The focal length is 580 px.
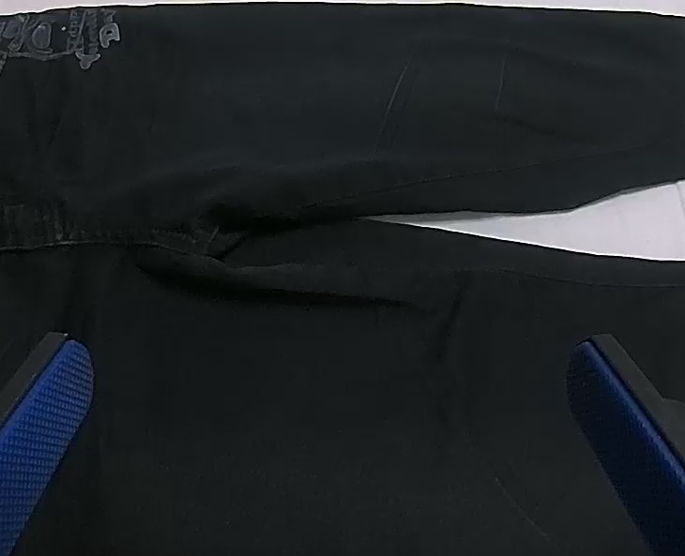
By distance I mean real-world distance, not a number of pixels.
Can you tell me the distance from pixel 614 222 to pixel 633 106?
5.59 inches

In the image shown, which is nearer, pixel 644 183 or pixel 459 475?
pixel 459 475

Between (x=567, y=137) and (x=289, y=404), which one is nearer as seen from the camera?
(x=289, y=404)

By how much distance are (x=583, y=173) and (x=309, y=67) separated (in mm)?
228

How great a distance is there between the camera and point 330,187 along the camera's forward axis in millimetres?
368

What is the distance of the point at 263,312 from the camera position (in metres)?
0.316

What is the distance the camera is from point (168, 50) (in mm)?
420

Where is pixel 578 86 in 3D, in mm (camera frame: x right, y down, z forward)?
(209, -163, 465)

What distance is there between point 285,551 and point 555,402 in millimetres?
164

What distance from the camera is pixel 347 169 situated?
380mm

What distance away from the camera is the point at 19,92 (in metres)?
0.372

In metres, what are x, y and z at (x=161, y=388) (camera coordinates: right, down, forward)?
(-0.091, 0.058, 0.286)

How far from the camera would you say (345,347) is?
12.30 inches

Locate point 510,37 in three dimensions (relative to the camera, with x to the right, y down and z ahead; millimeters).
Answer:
(154, -214, 482)

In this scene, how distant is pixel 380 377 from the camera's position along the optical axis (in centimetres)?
30.5

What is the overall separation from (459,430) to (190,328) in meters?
0.151

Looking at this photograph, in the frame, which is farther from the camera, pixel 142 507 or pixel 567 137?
pixel 567 137

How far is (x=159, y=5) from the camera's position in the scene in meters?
0.445

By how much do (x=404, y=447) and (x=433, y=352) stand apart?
0.057 metres

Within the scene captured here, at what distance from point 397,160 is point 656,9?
46.9 cm

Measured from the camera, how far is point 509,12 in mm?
500
